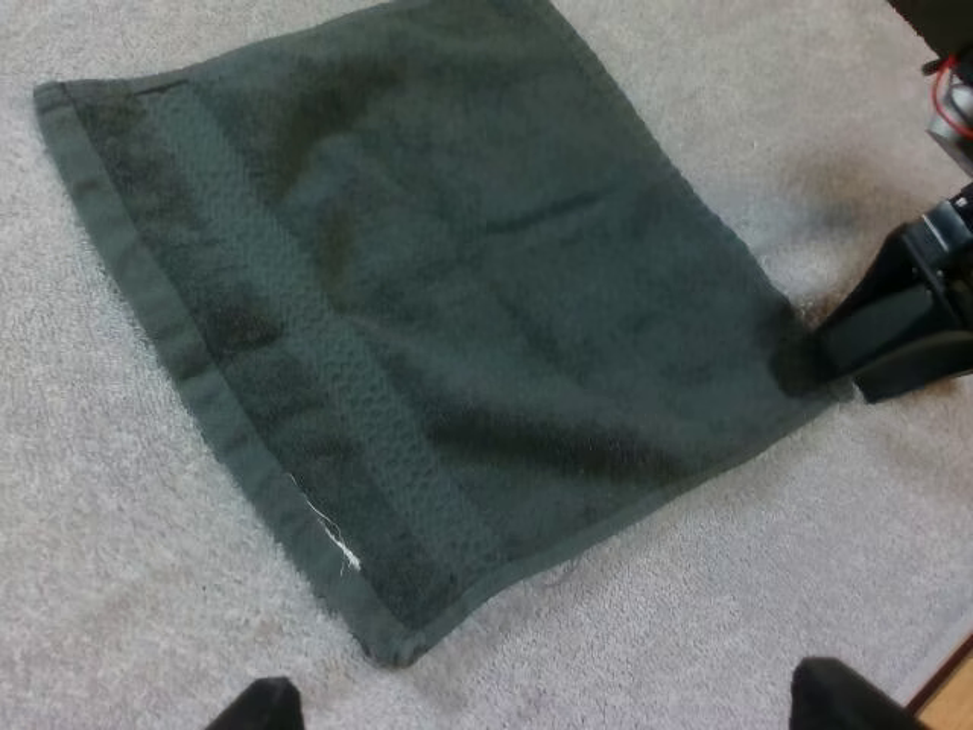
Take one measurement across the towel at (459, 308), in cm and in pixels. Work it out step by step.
True size ≈ 27.7 cm
Opposite edges: (296, 32), (598, 541)
Size in pixels = √((598 - 296)² + (541 - 32)²) = 592 px
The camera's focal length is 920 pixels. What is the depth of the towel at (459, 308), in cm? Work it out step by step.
Distance = focal length × true size / size in pixels = 920 × 27.7 / 592 = 43.0 cm
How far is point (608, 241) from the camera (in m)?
0.45
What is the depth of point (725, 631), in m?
0.38
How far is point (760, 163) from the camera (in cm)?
50.8
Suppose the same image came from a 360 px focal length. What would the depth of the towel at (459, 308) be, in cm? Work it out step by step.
Distance = focal length × true size / size in pixels = 360 × 27.7 / 592 = 16.8 cm
